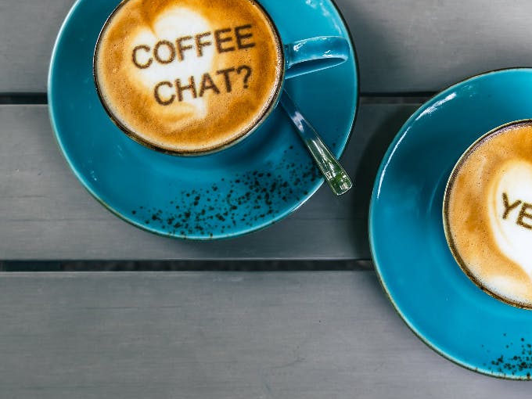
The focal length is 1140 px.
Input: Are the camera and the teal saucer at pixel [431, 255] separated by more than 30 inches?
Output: no
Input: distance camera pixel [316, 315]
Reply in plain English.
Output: From where the picture was taken, pixel [316, 315] is about 23.5 inches away.
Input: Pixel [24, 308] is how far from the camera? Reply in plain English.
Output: The camera sees pixel [24, 308] at a depth of 23.5 inches.
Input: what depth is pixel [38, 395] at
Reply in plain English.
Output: The camera is separated from pixel [38, 395] by 23.5 inches.
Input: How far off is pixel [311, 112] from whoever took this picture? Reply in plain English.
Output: In this image, the depth of pixel [311, 112] is roughly 22.2 inches.
